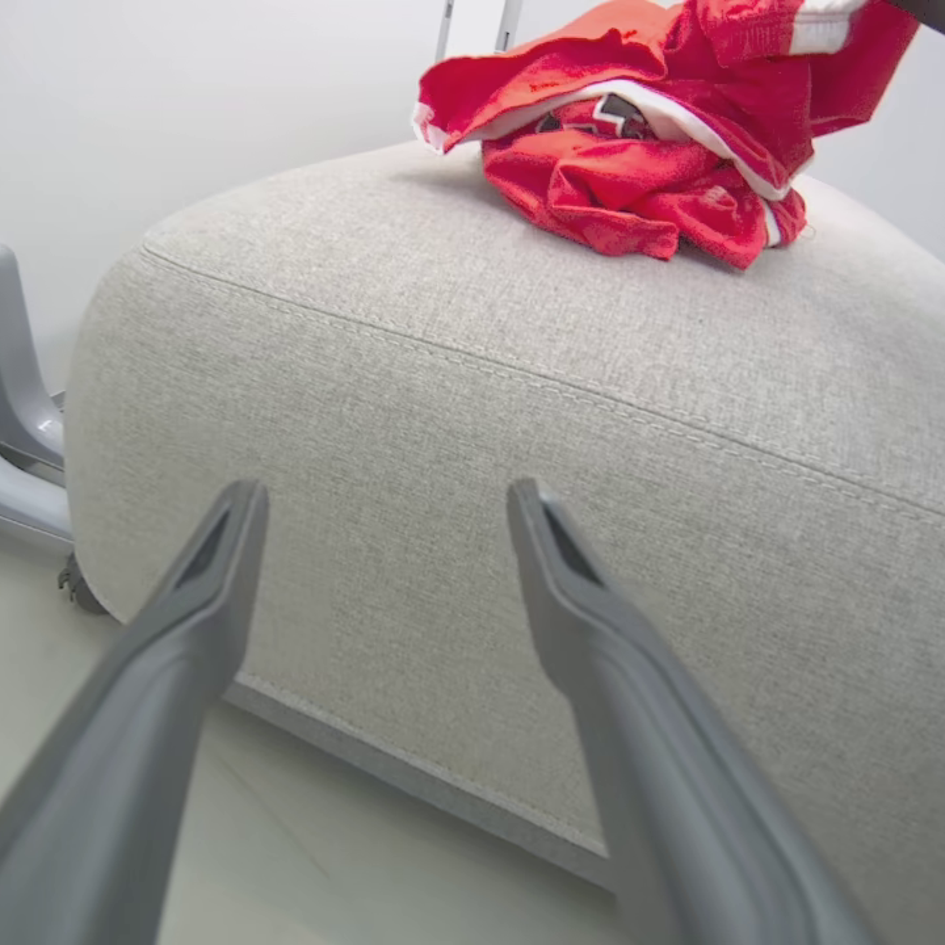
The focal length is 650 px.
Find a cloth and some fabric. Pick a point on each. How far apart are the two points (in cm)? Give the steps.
Cloth: at (643, 116), depth ~ 30.9 cm
Fabric: at (929, 566), depth ~ 21.4 cm
Offset in the image plane ~ 21.2 cm
Depth offset = 30.9 - 21.4 = 9.5 cm
Distance = sqrt(offset in the image plane**2 + depth offset**2) = sqrt(21.2**2 + 9.5**2) = 23.2 cm
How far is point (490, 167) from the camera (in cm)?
34.0
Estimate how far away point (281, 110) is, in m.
0.845
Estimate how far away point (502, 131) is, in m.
0.339
